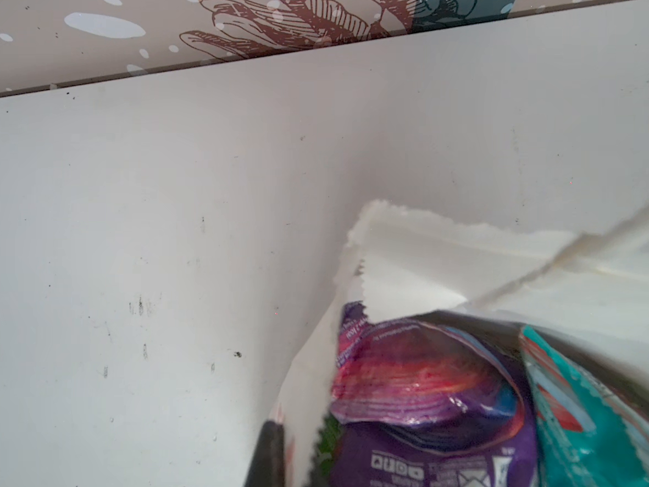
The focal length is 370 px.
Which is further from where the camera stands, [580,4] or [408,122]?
[580,4]

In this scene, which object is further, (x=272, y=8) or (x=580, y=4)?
(x=580, y=4)

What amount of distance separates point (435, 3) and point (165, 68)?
271mm

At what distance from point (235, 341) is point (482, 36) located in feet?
1.091

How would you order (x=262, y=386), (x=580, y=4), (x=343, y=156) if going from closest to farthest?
(x=262, y=386), (x=343, y=156), (x=580, y=4)

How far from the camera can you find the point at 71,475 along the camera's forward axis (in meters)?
0.304

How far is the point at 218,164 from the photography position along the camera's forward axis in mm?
336

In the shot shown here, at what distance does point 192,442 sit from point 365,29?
1.252 ft

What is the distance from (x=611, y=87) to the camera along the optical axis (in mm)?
334

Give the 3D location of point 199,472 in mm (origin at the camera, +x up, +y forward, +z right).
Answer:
(-176, 302, -104)

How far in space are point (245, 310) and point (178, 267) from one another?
72mm

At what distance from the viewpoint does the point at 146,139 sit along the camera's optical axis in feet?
1.119

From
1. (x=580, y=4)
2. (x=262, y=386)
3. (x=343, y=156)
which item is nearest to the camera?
(x=262, y=386)

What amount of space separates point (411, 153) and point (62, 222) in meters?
0.334

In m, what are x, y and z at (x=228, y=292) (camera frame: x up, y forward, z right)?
(-0.040, 0.320, -0.086)

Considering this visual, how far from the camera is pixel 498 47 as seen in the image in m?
0.341

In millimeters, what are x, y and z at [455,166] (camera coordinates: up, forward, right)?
(62, 329, 108)

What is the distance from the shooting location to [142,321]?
31.9 centimetres

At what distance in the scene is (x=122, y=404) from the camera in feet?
1.019

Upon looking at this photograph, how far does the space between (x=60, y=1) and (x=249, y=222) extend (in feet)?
0.767

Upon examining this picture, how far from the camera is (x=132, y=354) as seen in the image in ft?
1.036

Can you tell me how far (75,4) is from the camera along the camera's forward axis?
28.1 centimetres

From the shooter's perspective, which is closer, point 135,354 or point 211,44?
point 135,354
